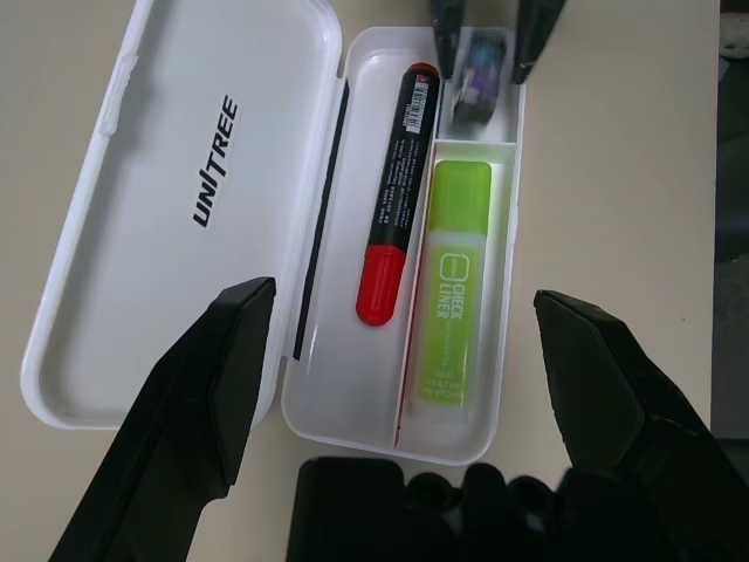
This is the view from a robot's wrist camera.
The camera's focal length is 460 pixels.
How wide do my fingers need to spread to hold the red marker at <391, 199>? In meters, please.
0.017 meters
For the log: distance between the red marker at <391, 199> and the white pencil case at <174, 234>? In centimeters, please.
8.9 centimeters
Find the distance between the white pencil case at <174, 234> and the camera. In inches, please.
6.4 inches
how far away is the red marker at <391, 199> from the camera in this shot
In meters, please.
0.202 meters
